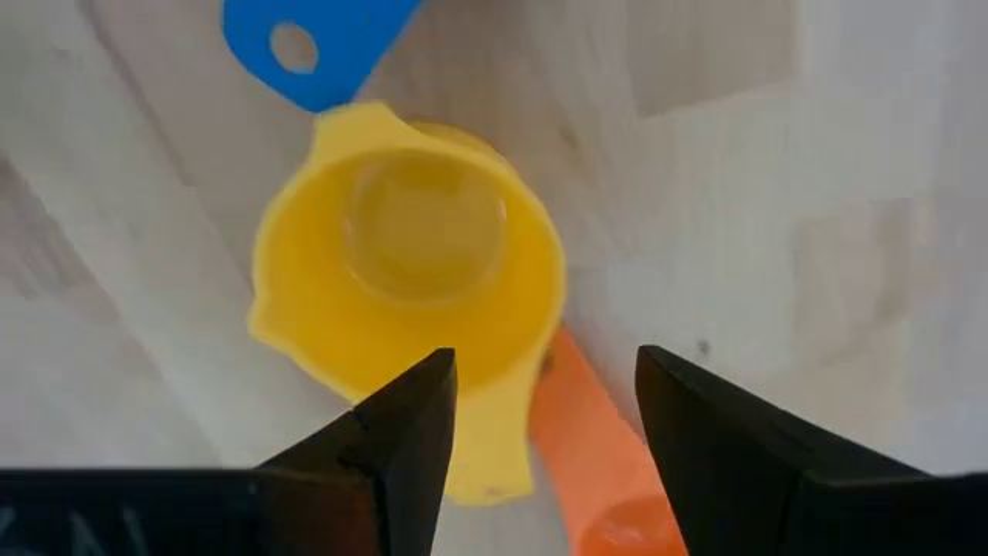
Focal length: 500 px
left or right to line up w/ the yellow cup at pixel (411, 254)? The answer is left.
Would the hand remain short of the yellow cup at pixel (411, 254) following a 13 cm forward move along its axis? no
